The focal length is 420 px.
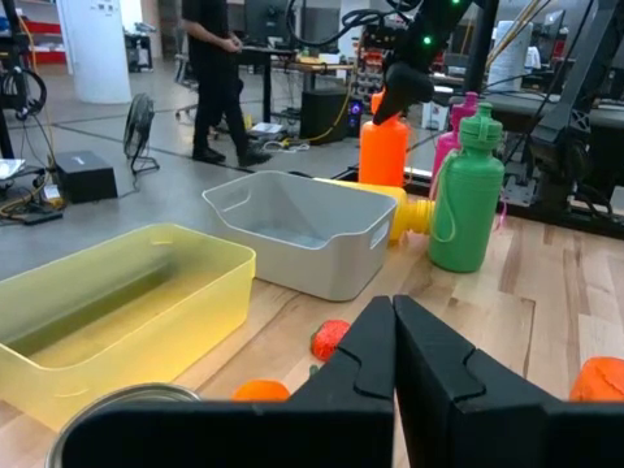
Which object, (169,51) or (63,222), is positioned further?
(169,51)

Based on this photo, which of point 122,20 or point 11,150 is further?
point 122,20

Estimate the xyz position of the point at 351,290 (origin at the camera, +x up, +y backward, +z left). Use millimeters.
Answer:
(-58, -430, -42)

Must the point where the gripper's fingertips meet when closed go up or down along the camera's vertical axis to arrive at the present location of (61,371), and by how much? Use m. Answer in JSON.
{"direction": "down", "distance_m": 0.056}

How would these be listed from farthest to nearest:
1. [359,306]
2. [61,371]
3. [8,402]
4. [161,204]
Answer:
[161,204] > [359,306] > [8,402] > [61,371]

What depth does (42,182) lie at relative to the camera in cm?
309.7

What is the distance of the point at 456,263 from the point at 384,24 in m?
0.34

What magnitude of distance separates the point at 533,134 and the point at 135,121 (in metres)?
3.66

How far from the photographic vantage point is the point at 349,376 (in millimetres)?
64

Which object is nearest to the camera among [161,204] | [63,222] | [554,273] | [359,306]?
[359,306]

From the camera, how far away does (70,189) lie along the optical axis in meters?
2.98

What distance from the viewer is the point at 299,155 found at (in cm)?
444.8

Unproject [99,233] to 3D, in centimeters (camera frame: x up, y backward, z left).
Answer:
(0.3, -262.8, 125.1)

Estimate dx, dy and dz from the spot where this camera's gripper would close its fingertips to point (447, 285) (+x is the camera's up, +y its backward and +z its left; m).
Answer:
(-0.039, -0.363, -0.135)

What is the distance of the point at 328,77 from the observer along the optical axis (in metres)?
4.99

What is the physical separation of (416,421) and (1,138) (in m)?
4.06

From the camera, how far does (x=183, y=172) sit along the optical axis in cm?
375.2

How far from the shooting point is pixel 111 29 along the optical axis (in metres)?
4.97

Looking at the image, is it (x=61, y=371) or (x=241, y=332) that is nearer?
(x=61, y=371)

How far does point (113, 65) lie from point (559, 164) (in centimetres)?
551.8

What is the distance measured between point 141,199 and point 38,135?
1694mm

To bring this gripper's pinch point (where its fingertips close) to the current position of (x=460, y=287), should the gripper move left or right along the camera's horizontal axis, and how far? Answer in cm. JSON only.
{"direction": "right", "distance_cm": 15.0}

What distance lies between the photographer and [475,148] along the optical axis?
451mm

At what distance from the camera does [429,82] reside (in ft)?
1.77

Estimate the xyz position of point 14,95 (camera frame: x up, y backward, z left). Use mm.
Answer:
(1178, -3842, 2512)

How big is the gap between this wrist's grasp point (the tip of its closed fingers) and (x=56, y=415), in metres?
0.25

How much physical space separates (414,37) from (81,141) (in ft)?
14.32
